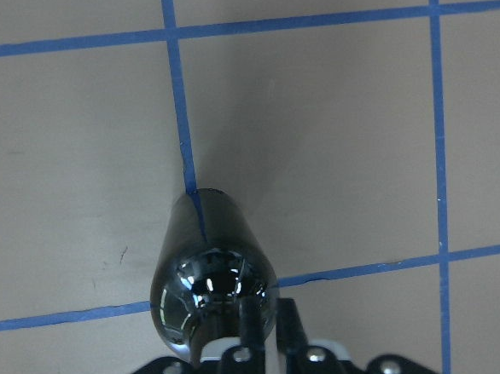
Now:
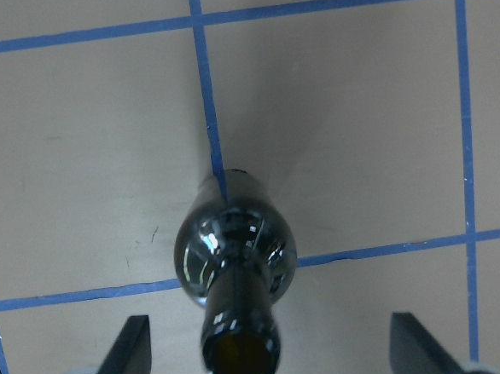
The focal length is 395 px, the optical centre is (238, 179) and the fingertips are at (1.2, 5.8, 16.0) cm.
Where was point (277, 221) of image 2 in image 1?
[258, 258]
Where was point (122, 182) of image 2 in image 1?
[89, 200]
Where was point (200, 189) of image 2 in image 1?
[173, 210]
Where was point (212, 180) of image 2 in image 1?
[186, 200]
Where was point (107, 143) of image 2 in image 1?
[73, 159]
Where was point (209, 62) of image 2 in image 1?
[183, 77]
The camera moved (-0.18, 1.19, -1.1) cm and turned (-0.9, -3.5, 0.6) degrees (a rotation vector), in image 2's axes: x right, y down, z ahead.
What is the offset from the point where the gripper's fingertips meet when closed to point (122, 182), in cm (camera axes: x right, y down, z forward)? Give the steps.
Same point in image 1: (89, 200)
Lens distortion: small
With the camera's turn undone = (89, 200) rotated by (0.9, 3.5, -0.6) degrees = (116, 195)
Shift in y = 195 - 182 = 13 px
Pixels from centre = 195 - 179 = 16 px
Depth = (focal length · move down - pixels from centre · move ahead) / shift = (395 · 1.19 - 16 · (-1.1)) / 13 = (470.05 - (-17.6)) / 13 = 487.65 / 13 = 37.5 cm
Right of the camera = (x - centre x) · depth / focal length = (122 - 238) · 37.5 / 395 = -11.0 cm
Down from the camera = (y - centre y) · depth / focal length = (182 - 179) · 37.5 / 395 = 0.3 cm
From the fingertips = (right, down, depth) - fingertips = (-11.0, 0.3, 37.5) - (1.2, 5.8, 16.0) = (-12.2, -5.5, 21.5) cm
Between the fingers? no
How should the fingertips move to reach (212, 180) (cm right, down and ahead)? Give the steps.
Same point in image 1: (186, 200)
Lens distortion: small
With the camera's turn undone = (186, 200) rotated by (0.9, 3.5, -0.6) degrees = (211, 194)
Shift in y = 194 - 180 = 14 px
Pixels from centre = 194 - 179 = 15 px
Depth = (focal length · move down - pixels from centre · move ahead) / shift = (395 · 1.19 - 15 · (-1.1)) / 14 = (470.05 - (-16.5)) / 14 = 486.55 / 14 = 34.8 cm
Right of the camera = (x - centre x) · depth / focal length = (212 - 238) · 34.8 / 395 = -2.3 cm
Down from the camera = (y - centre y) · depth / focal length = (180 - 179) · 34.8 / 395 = 0.1 cm
From the fingertips = (right, down, depth) - fingertips = (-2.3, 0.1, 34.8) - (1.2, 5.8, 16.0) = (-3.5, -5.7, 18.8) cm
Between the fingers? no
